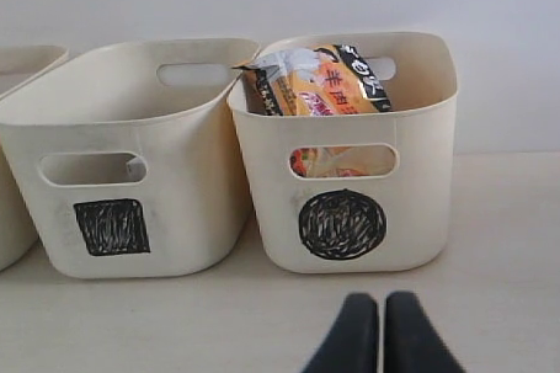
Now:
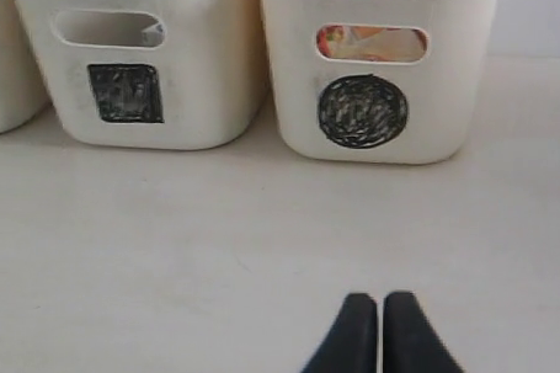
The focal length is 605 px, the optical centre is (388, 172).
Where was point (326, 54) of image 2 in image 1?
[302, 174]
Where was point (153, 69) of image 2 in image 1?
[136, 202]
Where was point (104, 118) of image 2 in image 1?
[91, 253]
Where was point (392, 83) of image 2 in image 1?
[366, 195]
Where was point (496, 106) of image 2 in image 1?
[471, 203]
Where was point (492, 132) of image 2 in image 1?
[469, 229]
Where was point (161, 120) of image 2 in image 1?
[148, 249]
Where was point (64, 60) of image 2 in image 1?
[51, 202]
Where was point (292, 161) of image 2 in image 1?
[276, 278]
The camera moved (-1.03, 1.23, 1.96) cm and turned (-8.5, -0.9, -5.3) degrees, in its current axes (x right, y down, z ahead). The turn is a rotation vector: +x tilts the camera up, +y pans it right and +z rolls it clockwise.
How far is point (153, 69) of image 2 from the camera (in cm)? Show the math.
Match in image 1: (136, 202)
Lens distortion: small
Corrected for the turn = (136, 202) rotated by (8.5, 0.9, 5.3) degrees = (148, 89)
Disparity in y = 89 − 69 = 20 px
Pixels from centre = 89 − 172 = -83 px
Depth = (focal length × move down − pixels from centre × move ahead) / disparity = (605 × 1.23 − (-83) × 1.96) / 20 = (744.15 − (-162.68)) / 20 = 906.83 / 20 = 45.3 cm
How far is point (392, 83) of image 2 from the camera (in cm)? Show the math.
Match in image 1: (366, 195)
Lens distortion: small
Corrected for the turn = (366, 195) rotated by (8.5, 0.9, 5.3) degrees = (378, 103)
Disparity in y = 103 − 83 = 20 px
Pixels from centre = 103 − 172 = -69 px
Depth = (focal length × move down − pixels from centre × move ahead) / disparity = (605 × 1.23 − (-69) × 1.96) / 20 = (744.15 − (-135.24)) / 20 = 879.39 / 20 = 44.0 cm
